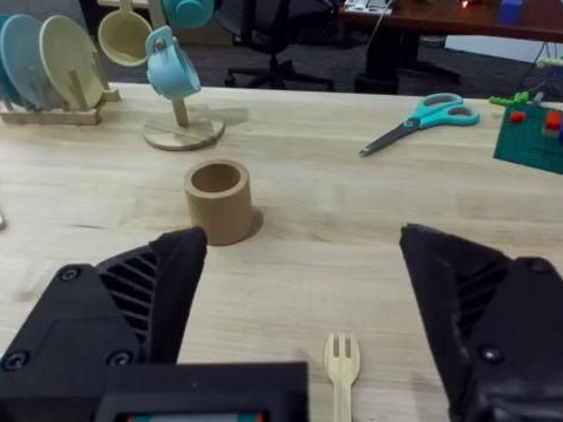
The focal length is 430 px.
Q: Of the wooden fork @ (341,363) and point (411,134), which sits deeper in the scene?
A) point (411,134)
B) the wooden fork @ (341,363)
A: A
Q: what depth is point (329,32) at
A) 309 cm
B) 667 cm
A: A
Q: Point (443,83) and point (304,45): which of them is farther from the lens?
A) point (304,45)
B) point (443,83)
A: A
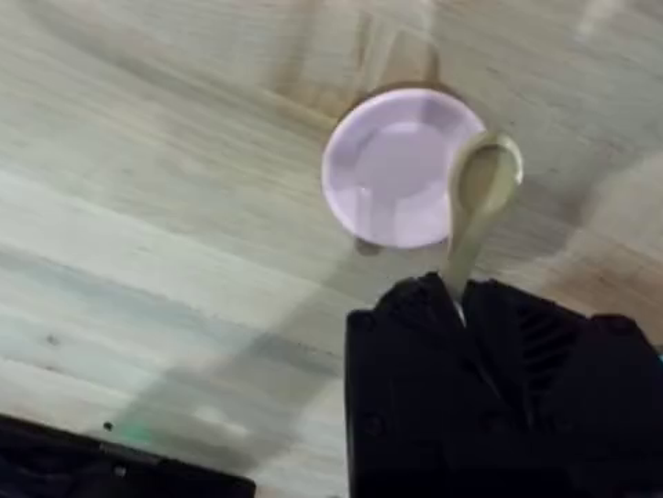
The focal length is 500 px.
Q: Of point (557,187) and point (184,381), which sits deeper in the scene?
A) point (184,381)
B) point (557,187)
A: A
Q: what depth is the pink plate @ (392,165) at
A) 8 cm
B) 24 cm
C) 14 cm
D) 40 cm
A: B
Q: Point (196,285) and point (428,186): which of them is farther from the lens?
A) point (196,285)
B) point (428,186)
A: A
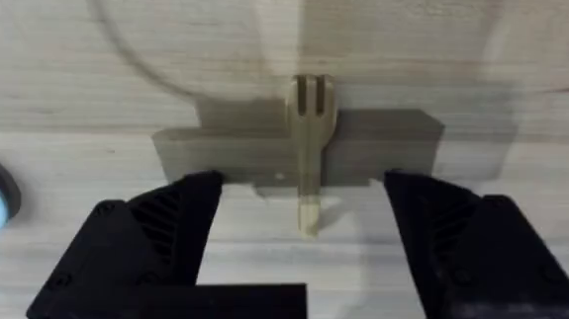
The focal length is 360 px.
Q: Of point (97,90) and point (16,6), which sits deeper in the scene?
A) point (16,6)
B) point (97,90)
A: B
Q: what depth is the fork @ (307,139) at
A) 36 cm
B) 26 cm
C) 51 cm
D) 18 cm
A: D
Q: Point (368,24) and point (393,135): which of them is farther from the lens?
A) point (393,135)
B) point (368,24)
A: A
